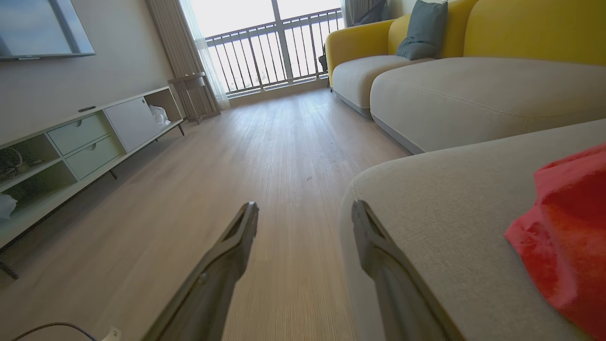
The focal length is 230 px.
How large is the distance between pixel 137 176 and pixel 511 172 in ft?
6.53

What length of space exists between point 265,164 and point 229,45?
7.718ft

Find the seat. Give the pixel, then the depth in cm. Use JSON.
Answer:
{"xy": [450, 213], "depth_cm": 26.8}

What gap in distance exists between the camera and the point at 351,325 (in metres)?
0.51

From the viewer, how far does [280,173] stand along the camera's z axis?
1238 millimetres

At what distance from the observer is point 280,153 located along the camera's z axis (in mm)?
1470

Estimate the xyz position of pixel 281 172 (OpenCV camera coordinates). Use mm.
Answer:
(-111, 18, 1244)

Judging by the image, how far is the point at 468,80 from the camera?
0.76 metres

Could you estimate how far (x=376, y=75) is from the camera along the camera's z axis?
147.0 cm

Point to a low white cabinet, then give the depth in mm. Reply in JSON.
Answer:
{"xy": [85, 142], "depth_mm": 1320}

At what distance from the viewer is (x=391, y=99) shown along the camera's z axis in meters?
1.14

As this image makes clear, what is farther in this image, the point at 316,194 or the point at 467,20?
the point at 467,20

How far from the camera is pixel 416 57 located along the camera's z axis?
1.47m

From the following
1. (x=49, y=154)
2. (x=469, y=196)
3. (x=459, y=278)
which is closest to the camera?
(x=459, y=278)

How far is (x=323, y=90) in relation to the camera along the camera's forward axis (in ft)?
9.70

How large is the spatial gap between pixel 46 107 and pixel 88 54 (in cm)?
55.4

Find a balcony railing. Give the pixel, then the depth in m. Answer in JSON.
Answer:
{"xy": [265, 57], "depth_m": 3.094}

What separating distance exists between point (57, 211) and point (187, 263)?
1317mm

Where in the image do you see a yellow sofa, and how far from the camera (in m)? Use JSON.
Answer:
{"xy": [521, 29], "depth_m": 0.924}

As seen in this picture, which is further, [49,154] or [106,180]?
[106,180]

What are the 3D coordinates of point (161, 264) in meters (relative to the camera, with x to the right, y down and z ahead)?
(-0.501, 0.337, 0.819)
